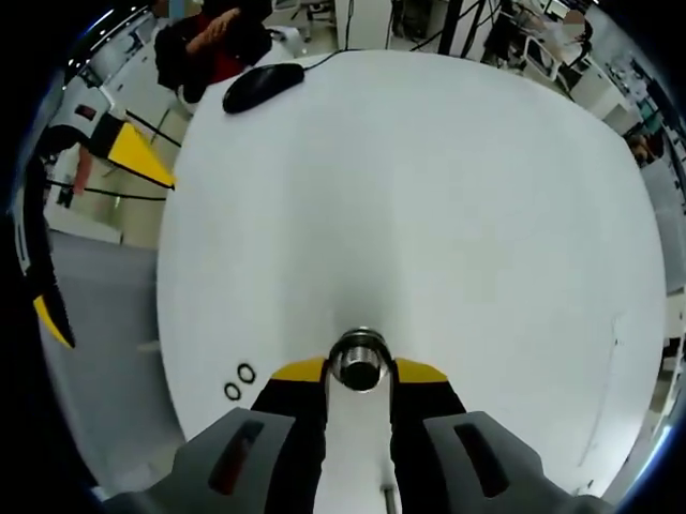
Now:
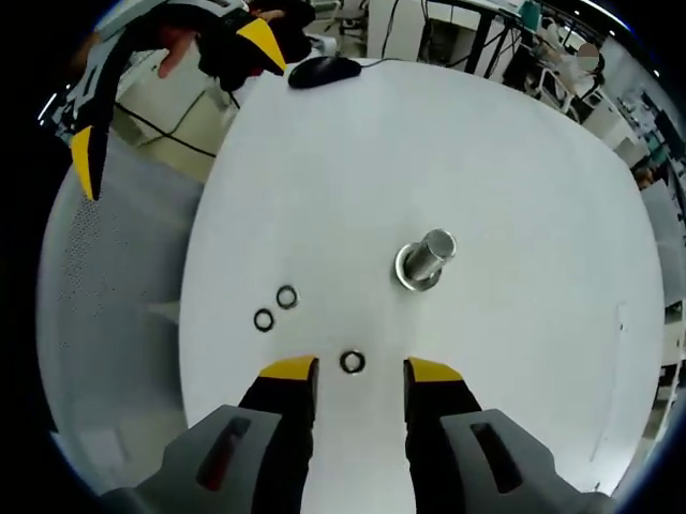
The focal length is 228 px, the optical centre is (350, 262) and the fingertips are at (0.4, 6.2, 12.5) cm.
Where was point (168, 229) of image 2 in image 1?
[134, 288]
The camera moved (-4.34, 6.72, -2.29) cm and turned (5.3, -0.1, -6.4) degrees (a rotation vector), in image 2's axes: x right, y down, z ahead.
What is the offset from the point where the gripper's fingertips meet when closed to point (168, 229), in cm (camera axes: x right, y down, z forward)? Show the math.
Same point in image 1: (134, 288)
Lens distortion: too large to triangulate
Depth by eye ≈ 17.8 cm
Right of the camera ≈ -18.8 cm
Down from the camera ≈ -3.4 cm
From the fingertips = (right, down, depth) − fingertips = (-18.8, -3.4, 17.8) − (0.4, 6.2, 12.5) = (-19.2, -9.6, 5.3) cm
Would the fingertips close on that exact spot? no
